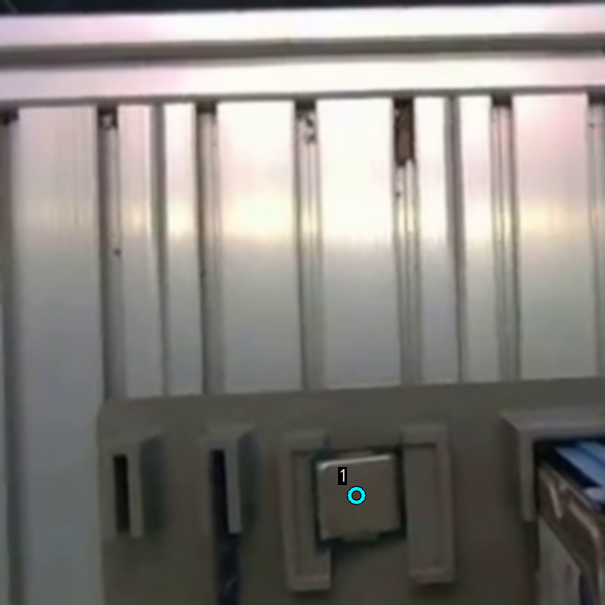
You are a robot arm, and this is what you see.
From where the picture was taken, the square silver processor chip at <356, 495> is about 13.5 in away.
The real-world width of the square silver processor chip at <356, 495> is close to 1.3 in.
